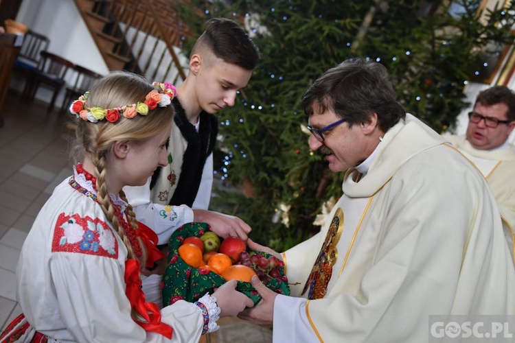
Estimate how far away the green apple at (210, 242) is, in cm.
230.5
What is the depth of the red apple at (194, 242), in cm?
220.7
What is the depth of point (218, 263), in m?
2.123
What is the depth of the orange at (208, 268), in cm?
207.0
